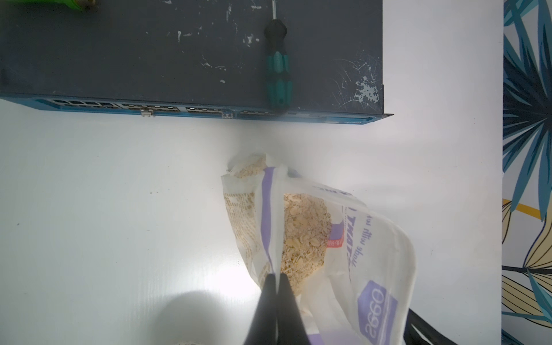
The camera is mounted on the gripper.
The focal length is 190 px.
Taking the surface at (115, 86) as the reference, the surface at (300, 46) is farther away by 0.04 metres.
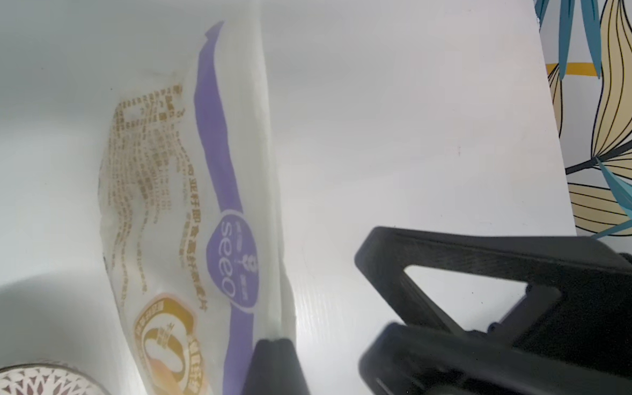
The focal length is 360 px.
Taking the surface at (572, 376) as the reference, the surface at (80, 292) is farther away by 0.16 metres.
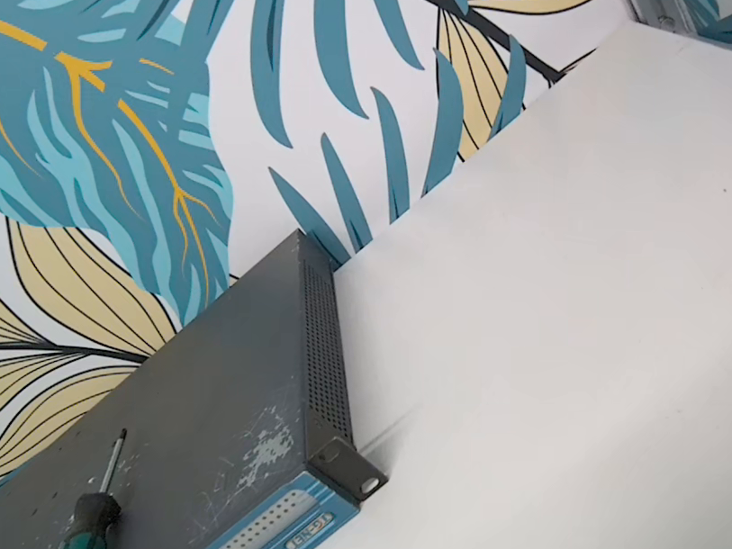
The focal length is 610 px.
Taking the surface at (161, 428) as the reference, the surface at (276, 144) is farther away by 0.08 metres.
